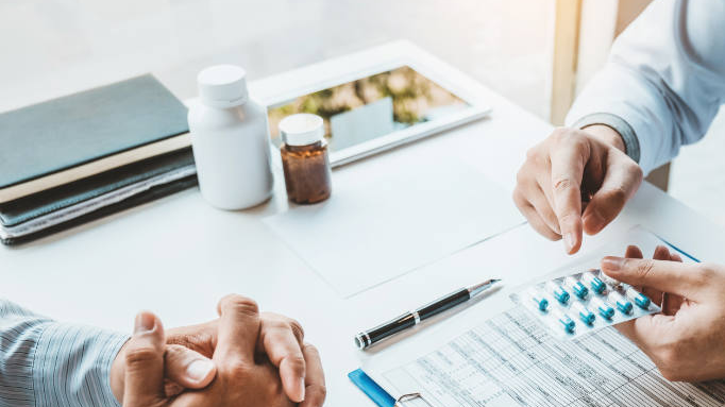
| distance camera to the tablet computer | 113.1 cm. |
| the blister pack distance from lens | 83.1 cm. |
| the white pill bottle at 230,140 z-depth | 95.1 cm. |
